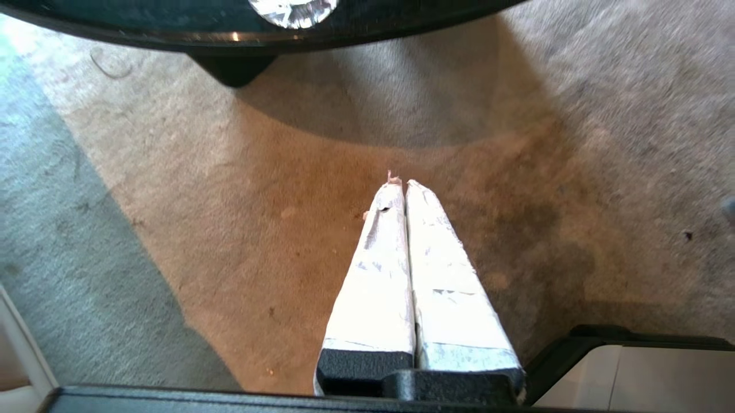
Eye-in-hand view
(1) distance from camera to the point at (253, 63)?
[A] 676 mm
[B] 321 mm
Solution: A
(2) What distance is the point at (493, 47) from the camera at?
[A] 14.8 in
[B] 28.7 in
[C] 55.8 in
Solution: B
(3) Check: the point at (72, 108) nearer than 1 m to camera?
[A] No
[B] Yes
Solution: B
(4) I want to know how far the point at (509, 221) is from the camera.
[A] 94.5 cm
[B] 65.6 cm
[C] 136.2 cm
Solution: B
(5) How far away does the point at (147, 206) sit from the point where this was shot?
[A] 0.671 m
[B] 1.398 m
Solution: A
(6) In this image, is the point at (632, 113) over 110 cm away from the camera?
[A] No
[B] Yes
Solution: A
